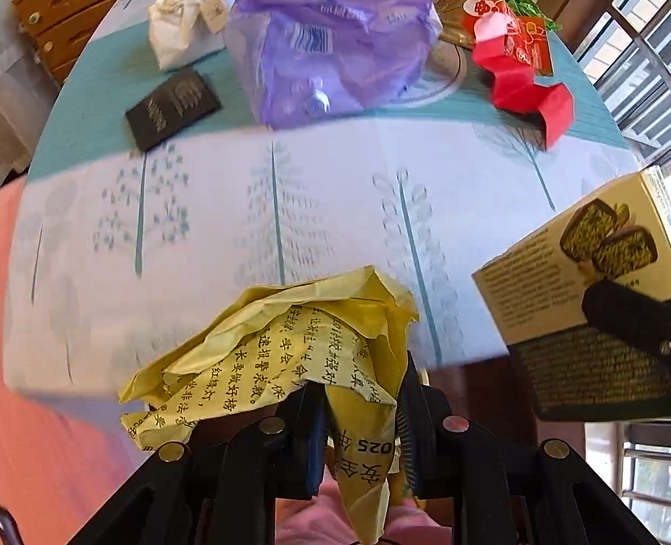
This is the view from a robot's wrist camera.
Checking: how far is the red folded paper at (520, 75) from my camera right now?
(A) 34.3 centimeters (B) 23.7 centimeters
(B)
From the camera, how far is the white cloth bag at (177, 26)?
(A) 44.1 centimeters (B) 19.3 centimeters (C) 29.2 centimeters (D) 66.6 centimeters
(B)
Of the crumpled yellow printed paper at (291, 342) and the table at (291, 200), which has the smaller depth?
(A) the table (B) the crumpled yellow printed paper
(B)
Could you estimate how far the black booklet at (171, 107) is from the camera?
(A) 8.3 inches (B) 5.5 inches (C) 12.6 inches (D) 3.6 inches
(A)
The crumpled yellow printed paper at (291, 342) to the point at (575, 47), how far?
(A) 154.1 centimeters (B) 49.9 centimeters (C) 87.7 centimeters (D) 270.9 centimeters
(C)
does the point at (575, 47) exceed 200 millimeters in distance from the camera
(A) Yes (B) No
(A)
